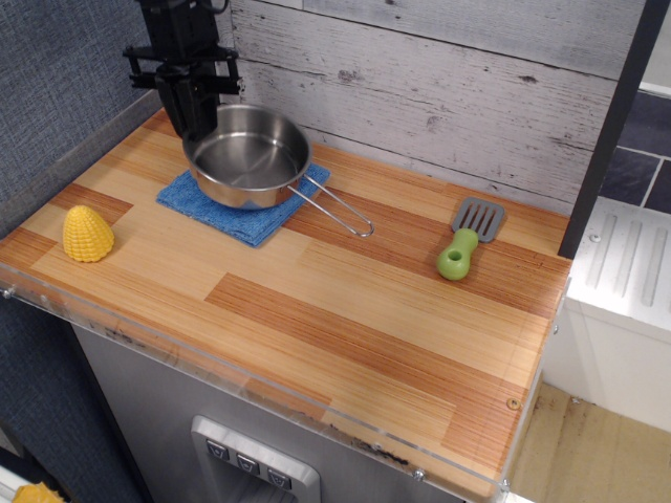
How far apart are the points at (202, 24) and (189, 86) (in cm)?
4.7
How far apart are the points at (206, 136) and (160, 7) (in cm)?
9.7
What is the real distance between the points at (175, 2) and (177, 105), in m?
0.08
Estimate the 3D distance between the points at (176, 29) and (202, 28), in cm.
2.8
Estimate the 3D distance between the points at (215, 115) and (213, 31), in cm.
6.2
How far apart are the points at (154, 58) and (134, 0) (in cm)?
4.3
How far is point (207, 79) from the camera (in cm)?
46.6
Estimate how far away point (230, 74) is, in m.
0.46
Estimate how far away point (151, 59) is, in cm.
46.9
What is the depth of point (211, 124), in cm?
49.8
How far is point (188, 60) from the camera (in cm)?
45.5
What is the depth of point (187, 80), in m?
0.46
